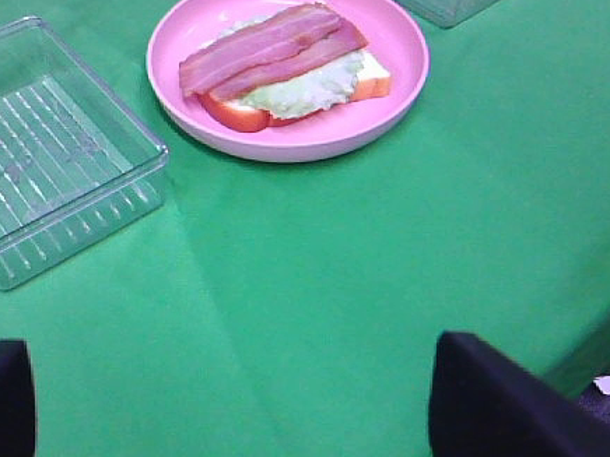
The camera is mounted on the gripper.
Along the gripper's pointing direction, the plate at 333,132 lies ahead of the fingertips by 38 centimeters.
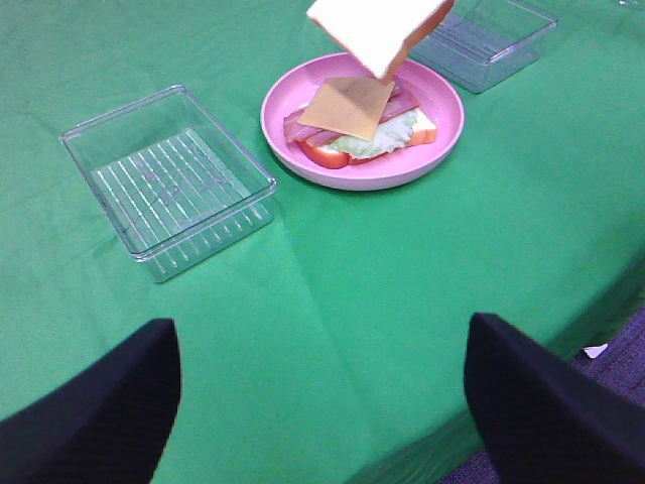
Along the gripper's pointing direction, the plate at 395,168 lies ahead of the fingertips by 38 centimeters.
